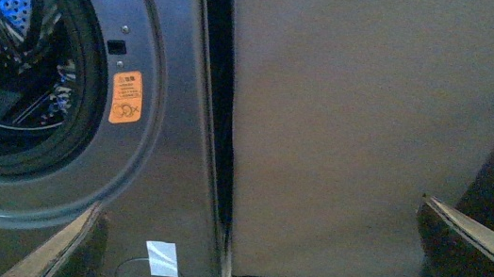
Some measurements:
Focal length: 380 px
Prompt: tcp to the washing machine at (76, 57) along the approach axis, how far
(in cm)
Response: 30 centimeters

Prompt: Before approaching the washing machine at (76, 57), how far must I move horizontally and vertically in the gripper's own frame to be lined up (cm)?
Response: 16 centimeters to the left and 7 centimeters down

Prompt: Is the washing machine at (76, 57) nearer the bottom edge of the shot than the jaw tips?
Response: no

